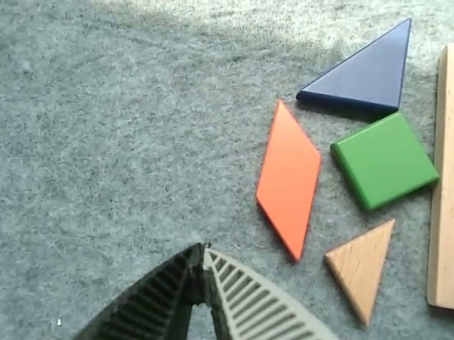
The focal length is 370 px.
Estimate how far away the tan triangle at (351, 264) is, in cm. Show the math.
True size ≈ 2.4 cm
Endpoints: (324, 258), (381, 272)
Apparent size = √((381 - 324)² + (272 - 258)²) = 59 px
Depth = focal length · true size / apparent size = 370 · 2.4 / 59 = 15.1 cm
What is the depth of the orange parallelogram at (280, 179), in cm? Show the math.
True size ≈ 2.6 cm
Endpoints: (259, 175), (316, 187)
Apparent size = √((316 - 259)² + (187 - 175)²) = 58 px
Depth = focal length · true size / apparent size = 370 · 2.6 / 58 = 16.6 cm
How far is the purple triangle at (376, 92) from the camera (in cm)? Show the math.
True size ≈ 3.3 cm
Endpoints: (351, 55), (390, 113)
Apparent size = √((390 - 351)² + (113 - 55)²) = 70 px
Depth = focal length · true size / apparent size = 370 · 3.3 / 70 = 17.4 cm
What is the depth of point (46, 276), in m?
0.182
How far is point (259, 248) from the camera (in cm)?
17.7
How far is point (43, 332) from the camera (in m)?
0.178
